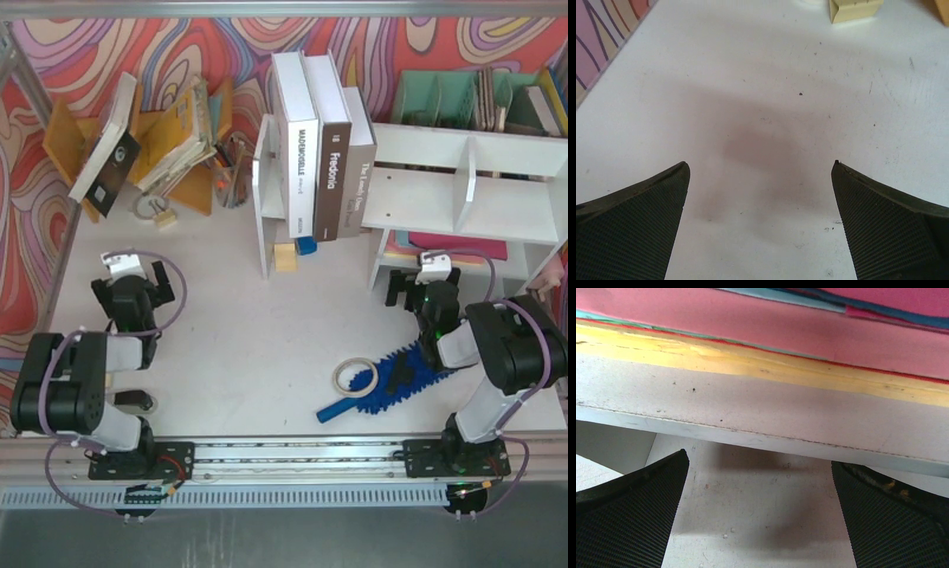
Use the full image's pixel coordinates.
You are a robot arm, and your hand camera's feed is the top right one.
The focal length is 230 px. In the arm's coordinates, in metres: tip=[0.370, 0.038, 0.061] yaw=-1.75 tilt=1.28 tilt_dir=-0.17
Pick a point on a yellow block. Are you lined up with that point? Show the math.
Yellow block: pixel (854, 8)
Spot straight below the gripper: (761, 184)
Offset right in the image ≈ 0.103 m
Offset up in the image ≈ 0.185 m
Image right, in the arm's axes = (cos(yaw), sin(yaw)) = (cos(-1.75), sin(-1.75)) = (-0.178, -0.984)
Image up, in the arm's axes = (-sin(yaw), cos(yaw)) = (0.984, -0.178)
Move = offset right × image right + offset up × image up = 0.103 × (-0.178, -0.984) + 0.185 × (0.984, -0.178) = (0.164, -0.134) m
New position = tip + move = (0.370, 0.038) + (0.164, -0.134) = (0.534, -0.096) m
Length of the move = √(0.164² + (-0.134)²) = 0.212 m
Lined up (within 0.02 m)? 0.212 ≥ 0.02, so no
